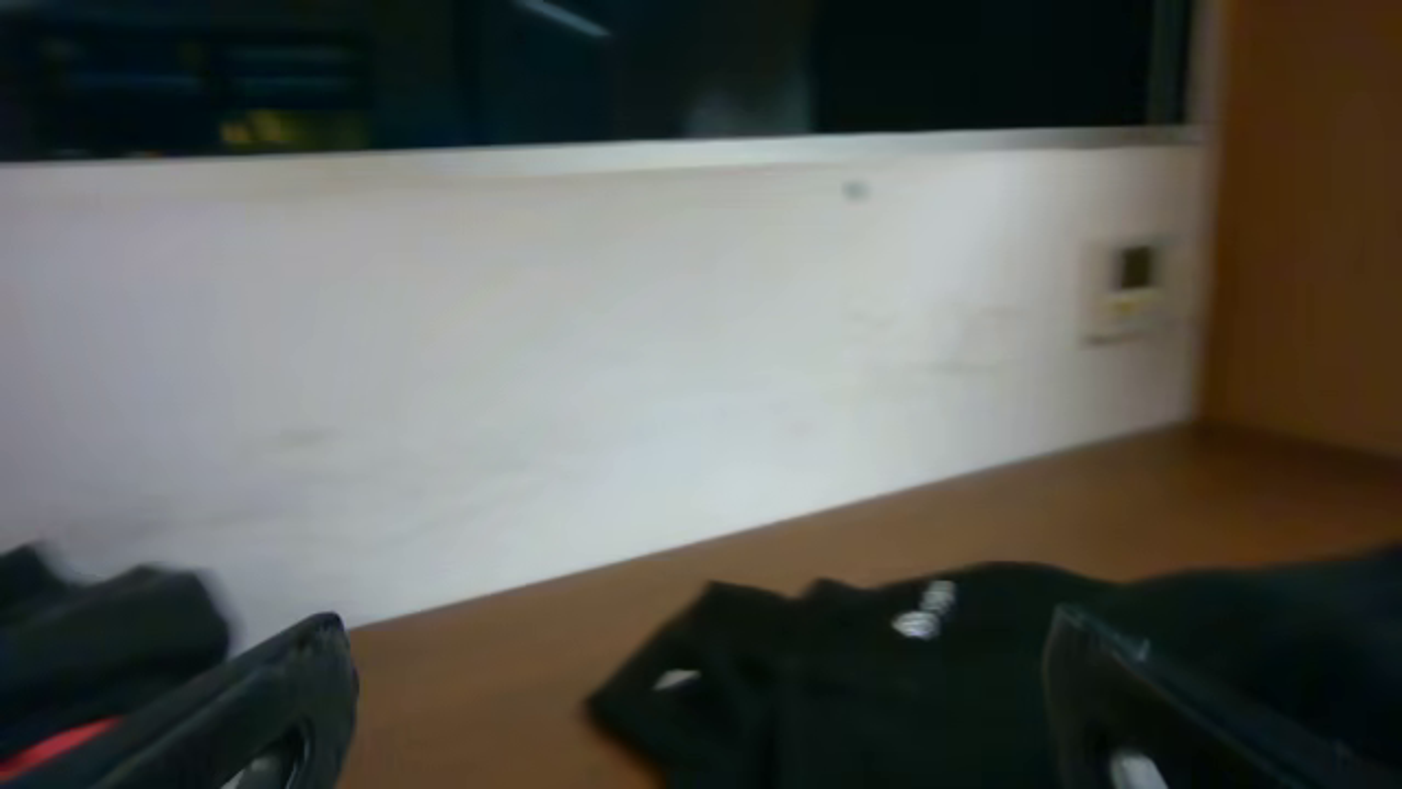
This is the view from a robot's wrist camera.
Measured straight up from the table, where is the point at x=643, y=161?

approx. 14.4 inches

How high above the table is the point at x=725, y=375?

approx. 6.4 inches

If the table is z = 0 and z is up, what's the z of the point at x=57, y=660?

approx. 4.9 inches

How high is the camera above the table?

approx. 12.3 inches

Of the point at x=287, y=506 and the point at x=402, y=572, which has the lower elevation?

the point at x=402, y=572

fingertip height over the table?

approx. 10.1 inches

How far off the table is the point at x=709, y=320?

approx. 8.6 inches

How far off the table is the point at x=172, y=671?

approx. 3.7 inches

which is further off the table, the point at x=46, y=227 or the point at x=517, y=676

the point at x=46, y=227

